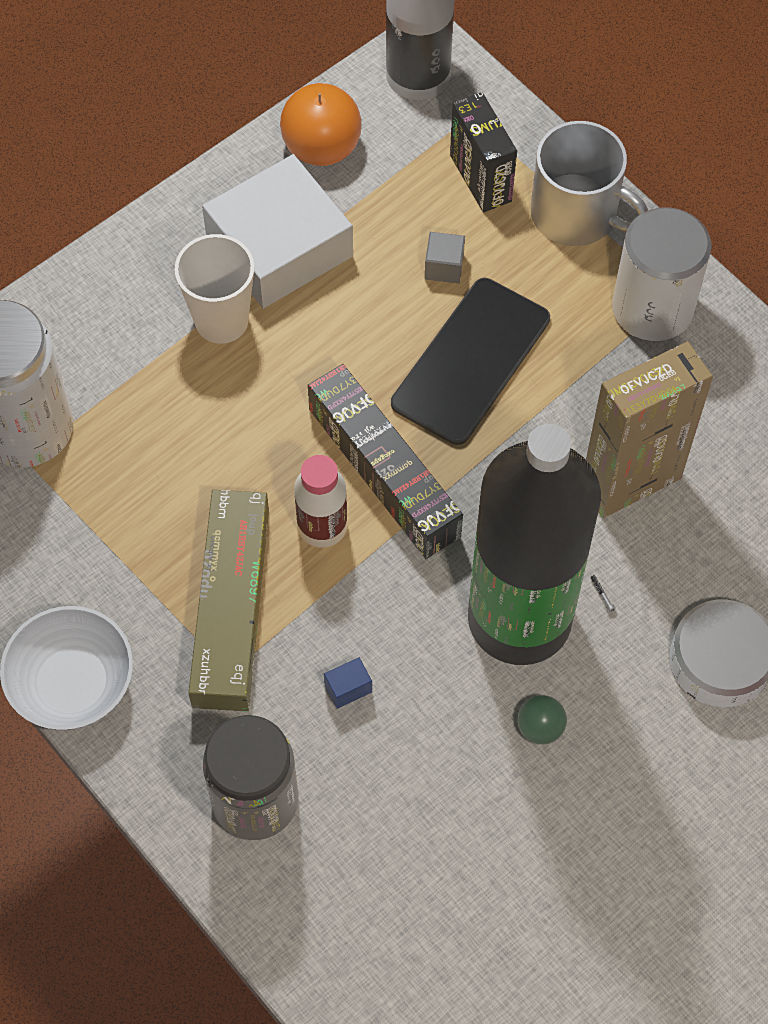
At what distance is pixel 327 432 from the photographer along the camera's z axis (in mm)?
1709

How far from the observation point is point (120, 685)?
1.590 metres

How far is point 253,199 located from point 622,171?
33.1 centimetres

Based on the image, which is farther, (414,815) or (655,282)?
(655,282)

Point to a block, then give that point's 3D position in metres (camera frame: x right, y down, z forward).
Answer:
(348, 682), at (-0.029, 0.138, 1.581)

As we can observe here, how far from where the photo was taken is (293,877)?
1538 mm

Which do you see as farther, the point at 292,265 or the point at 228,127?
the point at 228,127

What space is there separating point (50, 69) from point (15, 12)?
0.129 meters

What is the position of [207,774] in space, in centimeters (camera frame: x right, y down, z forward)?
(-13.4, 19.9, 147.5)

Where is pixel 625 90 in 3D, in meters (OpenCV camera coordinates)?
(0.372, -0.649, 3.003)

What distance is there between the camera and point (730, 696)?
1.574 m

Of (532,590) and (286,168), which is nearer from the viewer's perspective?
(532,590)

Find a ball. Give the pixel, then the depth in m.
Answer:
(542, 719), 1.555 m

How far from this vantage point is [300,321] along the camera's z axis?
1.761m

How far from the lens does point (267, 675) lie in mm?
1612

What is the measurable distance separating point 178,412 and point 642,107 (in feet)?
4.898

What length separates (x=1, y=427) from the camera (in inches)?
63.94

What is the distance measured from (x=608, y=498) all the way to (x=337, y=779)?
32.8cm

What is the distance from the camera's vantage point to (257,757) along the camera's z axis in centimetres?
146.3
